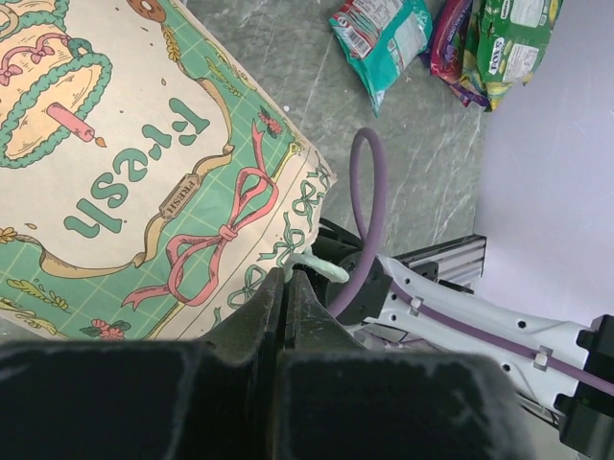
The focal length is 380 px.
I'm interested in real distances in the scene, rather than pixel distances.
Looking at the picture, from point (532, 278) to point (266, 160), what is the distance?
29.41 inches

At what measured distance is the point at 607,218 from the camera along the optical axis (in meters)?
0.65

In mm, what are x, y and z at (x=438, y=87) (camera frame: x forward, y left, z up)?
(610, -217, 237)

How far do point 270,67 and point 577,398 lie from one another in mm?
404

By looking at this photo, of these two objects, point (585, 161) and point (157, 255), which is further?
point (585, 161)

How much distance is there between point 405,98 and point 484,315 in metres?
0.38

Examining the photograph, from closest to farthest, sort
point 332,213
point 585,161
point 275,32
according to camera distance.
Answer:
point 275,32, point 332,213, point 585,161

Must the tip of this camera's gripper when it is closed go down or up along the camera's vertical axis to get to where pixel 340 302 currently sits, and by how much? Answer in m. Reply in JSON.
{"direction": "down", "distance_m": 0.028}

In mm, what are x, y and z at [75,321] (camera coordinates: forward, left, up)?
(172, 107, -41)

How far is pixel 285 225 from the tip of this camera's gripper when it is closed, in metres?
0.07

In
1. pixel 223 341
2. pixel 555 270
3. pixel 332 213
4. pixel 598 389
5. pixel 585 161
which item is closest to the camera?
pixel 223 341

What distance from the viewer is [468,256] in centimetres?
78.8

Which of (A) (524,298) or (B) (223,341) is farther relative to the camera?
(A) (524,298)

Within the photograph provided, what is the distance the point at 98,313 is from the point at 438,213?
620 mm

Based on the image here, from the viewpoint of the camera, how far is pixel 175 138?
18.3cm

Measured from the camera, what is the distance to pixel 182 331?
0.19 meters

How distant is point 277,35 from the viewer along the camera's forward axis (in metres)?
0.41

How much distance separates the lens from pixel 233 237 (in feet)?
0.65

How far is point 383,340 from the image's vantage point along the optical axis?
673mm

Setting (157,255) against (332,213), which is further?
(332,213)

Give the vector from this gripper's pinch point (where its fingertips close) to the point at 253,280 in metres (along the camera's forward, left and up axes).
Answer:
(0.054, 0.029, -0.007)

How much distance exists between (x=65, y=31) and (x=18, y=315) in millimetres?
129

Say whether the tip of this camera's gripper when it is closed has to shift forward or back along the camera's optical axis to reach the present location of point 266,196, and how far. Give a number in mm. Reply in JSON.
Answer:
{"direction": "forward", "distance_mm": 57}

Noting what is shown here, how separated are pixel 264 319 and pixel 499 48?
53.9 centimetres

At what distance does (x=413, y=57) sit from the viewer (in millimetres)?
512

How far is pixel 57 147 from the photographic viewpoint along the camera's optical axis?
16.2 centimetres

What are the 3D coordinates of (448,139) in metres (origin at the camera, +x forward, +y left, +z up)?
(0.657, -0.250, 0.164)
